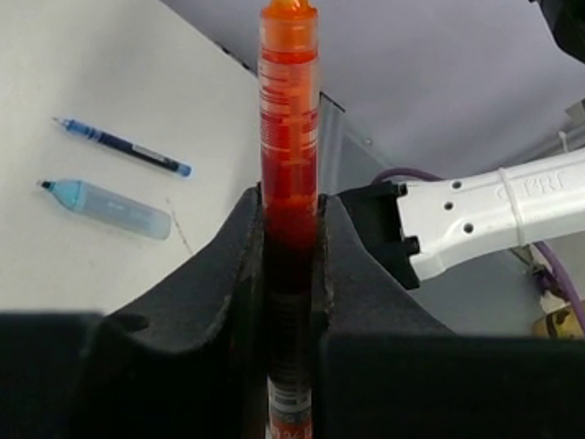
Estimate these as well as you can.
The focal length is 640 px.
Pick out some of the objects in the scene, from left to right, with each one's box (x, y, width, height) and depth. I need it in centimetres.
- blue pen: [39, 180, 131, 59], 46.7 cm
- blue pen: [54, 118, 138, 59], 49.7 cm

